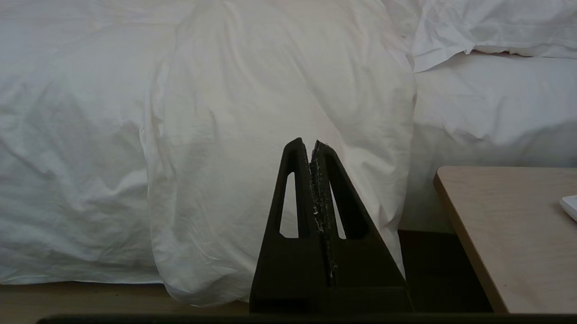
In camera coordinates, the spot at pixel 252,33 has a depth of 0.43 m.
The vector from the spot at pixel 242,135 to the spot at pixel 382,145 has a length of 0.18 m.
The z-distance from the camera to the spot at pixel 186,155 is 0.38 m.
Between the spot at pixel 143,218 and the spot at pixel 382,145, the lens is nearest to the spot at pixel 382,145.
In this photo, of the spot at pixel 242,135 and the spot at pixel 443,231, the one closer to the camera is the spot at pixel 242,135.
From the viewpoint of this photo, the spot at pixel 142,142 is 0.41 m away.
